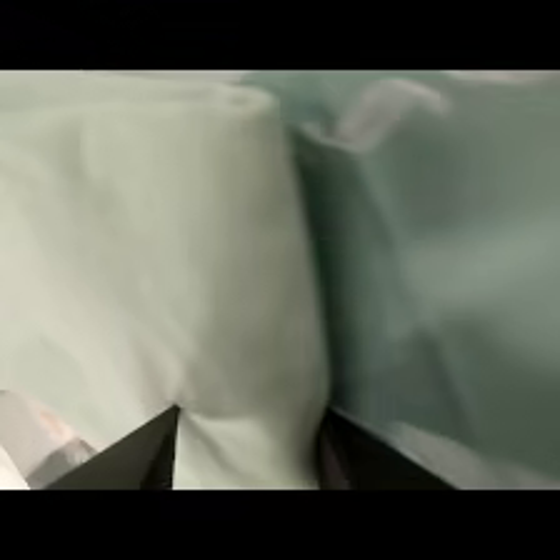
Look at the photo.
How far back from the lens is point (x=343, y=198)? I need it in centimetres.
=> 12.4
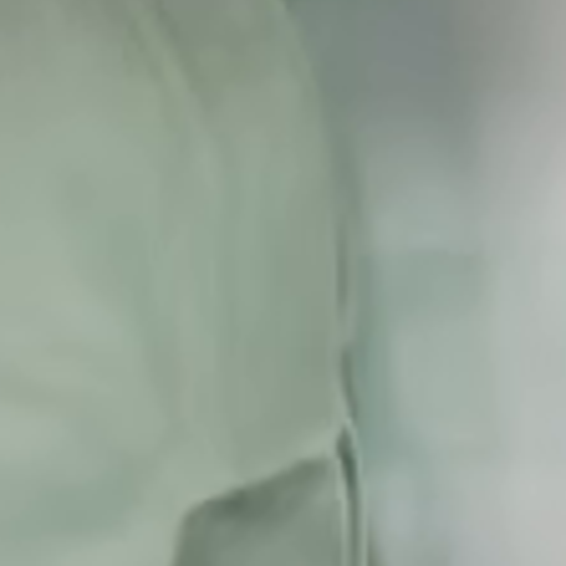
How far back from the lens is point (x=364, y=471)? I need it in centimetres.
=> 22.1
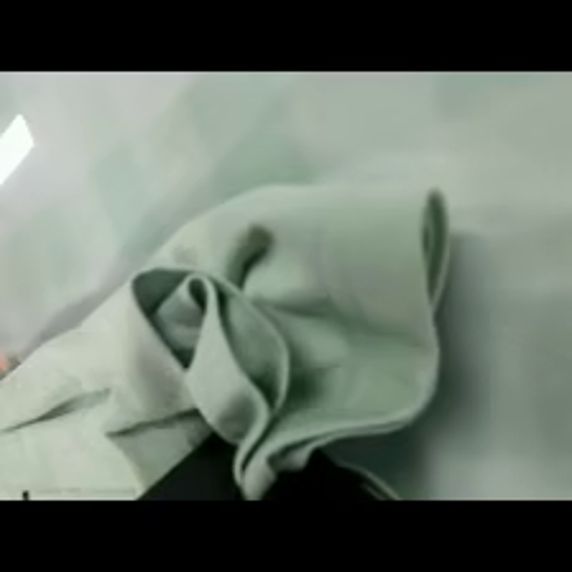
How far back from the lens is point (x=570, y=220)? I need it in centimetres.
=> 11.9
